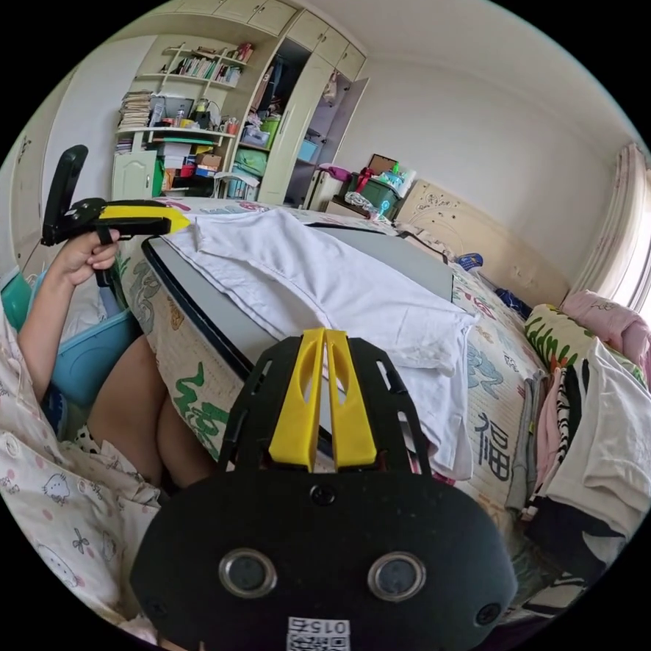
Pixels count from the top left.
Q1. Guess how far the surface at (466, 224) is from the lens.
A1. 2.148 m.

Q2. Is the surface at (186, 260) farther from the camera than the surface at (393, 172)? Answer yes or no.
A2. No.

Q3. Let me know whether the surface at (290, 322) is farther from the camera than 0.2 m. Answer yes or no.
A3. Yes.

Q4. How big is the depth gap between the surface at (425, 159) and the surface at (419, 266)?
A4. 1.261 m.

Q5. Camera-to-surface at (182, 297) range?
A5. 0.250 m.

